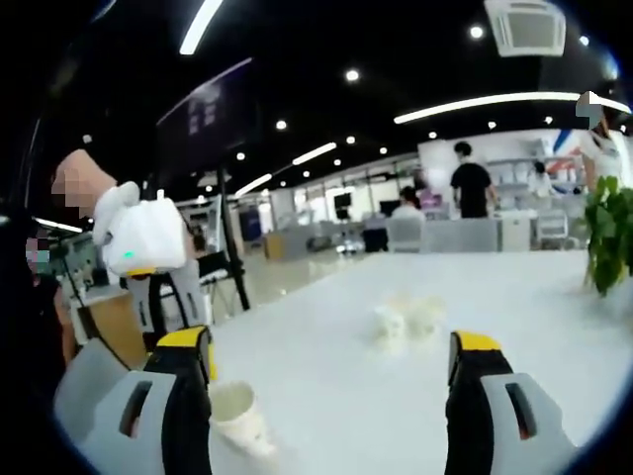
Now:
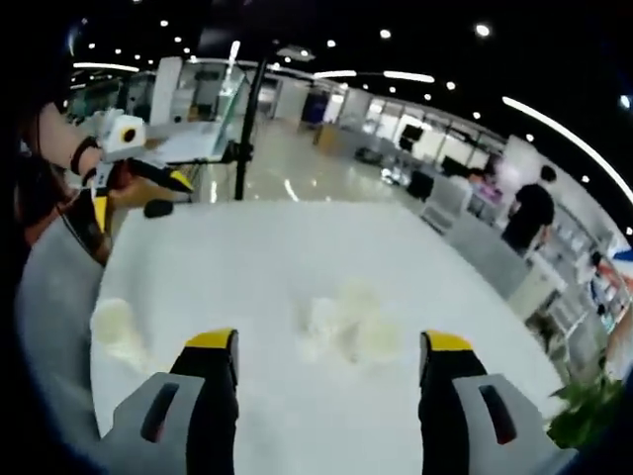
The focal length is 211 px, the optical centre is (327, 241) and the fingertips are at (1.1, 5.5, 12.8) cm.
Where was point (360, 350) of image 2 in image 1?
[430, 321]
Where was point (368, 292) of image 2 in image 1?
[401, 294]
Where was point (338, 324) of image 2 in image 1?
[403, 314]
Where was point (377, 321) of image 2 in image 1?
[425, 301]
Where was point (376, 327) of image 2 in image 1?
[426, 303]
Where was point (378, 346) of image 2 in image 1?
[437, 310]
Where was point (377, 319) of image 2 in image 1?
[424, 300]
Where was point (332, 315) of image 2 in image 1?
[395, 312]
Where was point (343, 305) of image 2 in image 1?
[396, 305]
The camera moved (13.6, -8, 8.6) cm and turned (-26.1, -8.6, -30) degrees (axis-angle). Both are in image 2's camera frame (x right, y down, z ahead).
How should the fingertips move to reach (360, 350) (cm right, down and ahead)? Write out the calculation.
Match in image 1: (430, 321)
Lens distortion: too large to triangulate
Depth by eye ≈ 28.1 cm
Right of the camera ≈ 4.8 cm
Down from the camera ≈ 16.4 cm
Offset = (right, down, depth) - fingertips = (4.8, 16.4, 28.1) - (1.1, 5.5, 12.8) = (3.7, 10.9, 15.3) cm
Between the fingers? no
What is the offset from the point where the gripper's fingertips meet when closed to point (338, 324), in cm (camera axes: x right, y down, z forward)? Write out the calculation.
Match in image 1: (403, 314)
Lens distortion: small
With the camera's turn undone = (403, 314) rotated by (26.1, 8.6, 30) degrees = (409, 255)
Shift in x = 409 - 338 = 71 px
Pixels from centre = 409 - 327 = 82 px
Depth = (focal length · move right - pixels from centre · move ahead) / shift = (211 · 13.6 - 82 · 8.6) / 71 = (2869.6 - 705.2) / 71 = 2164.4 / 71 = 30.5 cm
Right of the camera ≈ 1.7 cm
Down from the camera ≈ 12.7 cm
Offset = (right, down, depth) - fingertips = (1.7, 12.7, 30.5) - (1.1, 5.5, 12.8) = (0.6, 7.2, 17.7) cm
Between the fingers? no
